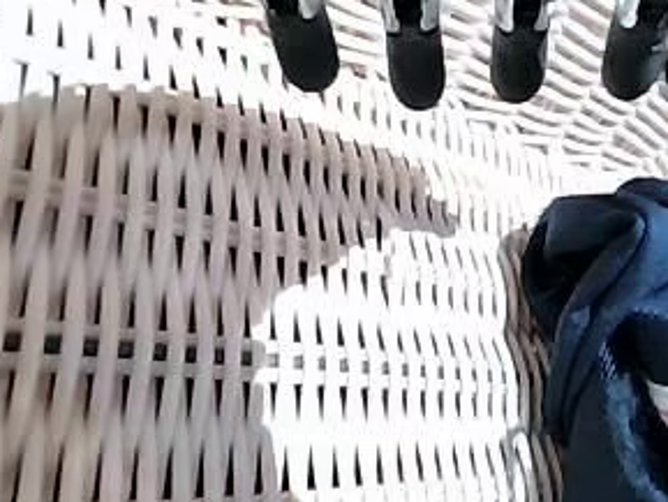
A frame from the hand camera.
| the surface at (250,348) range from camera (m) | 0.138 |
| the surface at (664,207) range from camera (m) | 0.160 |
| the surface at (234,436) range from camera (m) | 0.129 |
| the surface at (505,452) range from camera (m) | 0.163 |
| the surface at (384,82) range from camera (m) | 0.201 |
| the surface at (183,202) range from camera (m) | 0.145 |
